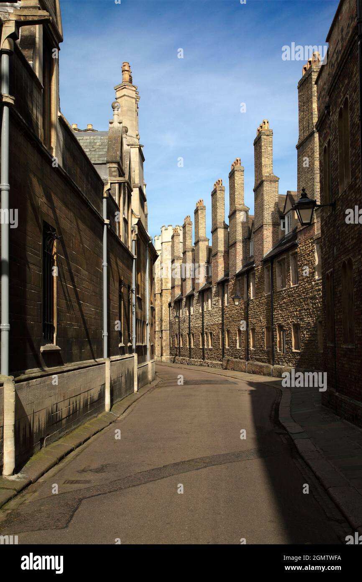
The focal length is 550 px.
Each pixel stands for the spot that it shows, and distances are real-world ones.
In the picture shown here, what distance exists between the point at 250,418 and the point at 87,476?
696 centimetres

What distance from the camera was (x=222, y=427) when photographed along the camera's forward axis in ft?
40.1

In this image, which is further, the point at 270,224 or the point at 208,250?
the point at 208,250

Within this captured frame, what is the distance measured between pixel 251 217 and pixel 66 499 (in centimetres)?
3900

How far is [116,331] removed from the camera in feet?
61.2

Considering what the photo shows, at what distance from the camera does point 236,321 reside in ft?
131

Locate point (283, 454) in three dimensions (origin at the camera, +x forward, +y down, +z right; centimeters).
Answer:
(929, 275, 172)

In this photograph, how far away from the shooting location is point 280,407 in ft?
50.7

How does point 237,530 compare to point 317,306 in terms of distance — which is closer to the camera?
point 237,530

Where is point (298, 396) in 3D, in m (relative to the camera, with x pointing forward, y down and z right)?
(18.34, 3.49, 3.90)

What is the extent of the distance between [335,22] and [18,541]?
12457mm

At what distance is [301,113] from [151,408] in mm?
17721

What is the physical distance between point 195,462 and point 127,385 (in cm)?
1096

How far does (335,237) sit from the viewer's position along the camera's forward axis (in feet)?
43.2

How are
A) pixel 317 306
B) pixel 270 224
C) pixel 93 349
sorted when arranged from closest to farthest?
pixel 93 349 < pixel 317 306 < pixel 270 224

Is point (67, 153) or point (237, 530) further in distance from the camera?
point (67, 153)

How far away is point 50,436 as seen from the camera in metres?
9.32

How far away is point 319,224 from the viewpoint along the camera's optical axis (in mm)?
24234

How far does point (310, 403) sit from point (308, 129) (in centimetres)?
1526

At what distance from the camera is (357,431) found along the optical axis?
10367 mm

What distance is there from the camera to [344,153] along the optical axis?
1238 centimetres

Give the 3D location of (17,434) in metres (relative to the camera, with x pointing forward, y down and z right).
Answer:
(7.44, 1.93, -2.21)

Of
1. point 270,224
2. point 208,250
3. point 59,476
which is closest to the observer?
point 59,476
